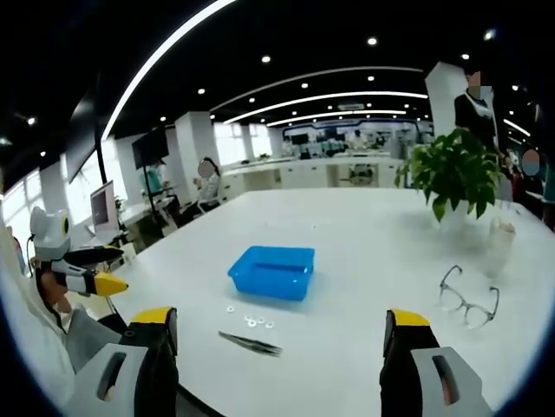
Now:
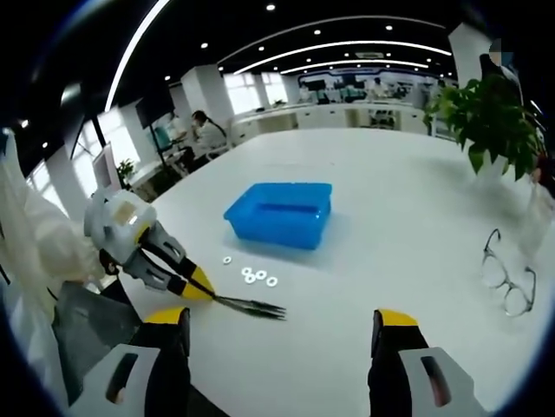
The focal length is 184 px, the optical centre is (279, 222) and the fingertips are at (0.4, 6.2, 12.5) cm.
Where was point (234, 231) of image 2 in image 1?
[235, 286]
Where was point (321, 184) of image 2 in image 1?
[306, 249]
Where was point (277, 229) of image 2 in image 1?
[273, 285]
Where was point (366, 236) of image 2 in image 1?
[343, 288]
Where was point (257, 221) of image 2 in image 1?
[256, 278]
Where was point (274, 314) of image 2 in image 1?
[273, 351]
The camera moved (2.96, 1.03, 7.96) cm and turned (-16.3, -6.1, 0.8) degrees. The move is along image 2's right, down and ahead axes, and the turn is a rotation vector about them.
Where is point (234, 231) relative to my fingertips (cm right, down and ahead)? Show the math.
Match in image 1: (235, 286)
Lens distortion: too large to triangulate
Depth by eye ≈ 33.3 cm
Right of the camera ≈ -8.3 cm
Down from the camera ≈ 1.7 cm
From the fingertips = (right, down, depth) - fingertips = (-8.3, 1.7, 33.3) - (0.4, 6.2, 12.5) = (-8.7, -4.5, 20.8) cm
Between the fingers? no
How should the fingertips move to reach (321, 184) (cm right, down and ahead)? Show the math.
Match in image 1: (306, 249)
Lens distortion: too large to triangulate
Depth by eye ≈ 32.3 cm
Right of the camera ≈ 7.6 cm
Down from the camera ≈ -6.9 cm
From the fingertips = (right, down, depth) - fingertips = (7.6, -6.9, 32.3) - (0.4, 6.2, 12.5) = (7.2, -13.1, 19.8) cm
Between the fingers? no
